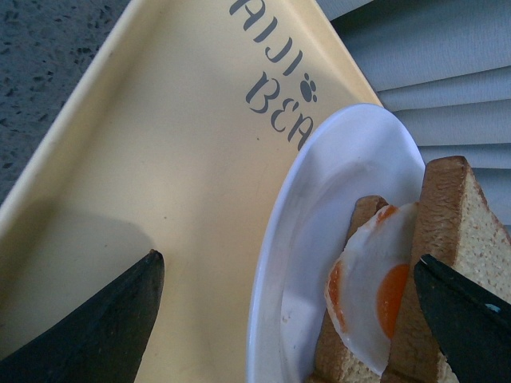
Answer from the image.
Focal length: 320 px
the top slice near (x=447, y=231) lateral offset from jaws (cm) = 7.9 right
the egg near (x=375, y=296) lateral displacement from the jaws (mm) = 47 right
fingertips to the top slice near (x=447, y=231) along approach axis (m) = 0.039
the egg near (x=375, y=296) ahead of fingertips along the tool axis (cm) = 2.6
